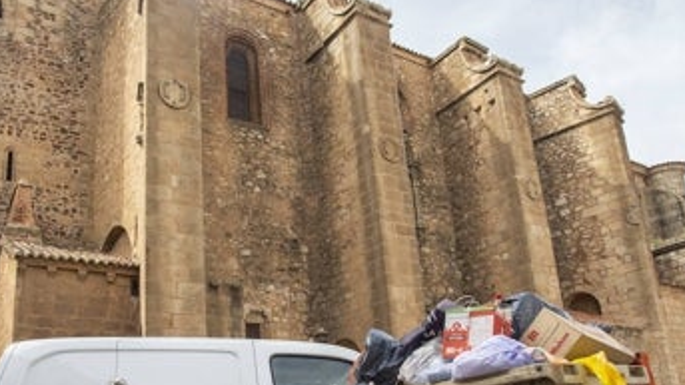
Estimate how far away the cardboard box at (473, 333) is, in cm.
318.9
